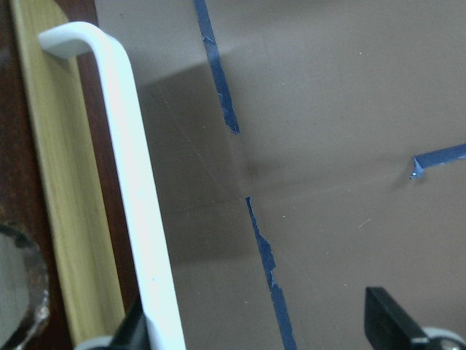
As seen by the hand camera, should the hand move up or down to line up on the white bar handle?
In image space, the end effector points at the white bar handle after moving up.
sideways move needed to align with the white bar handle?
The sideways correction needed to align the end effector with the white bar handle is 8.5cm left.
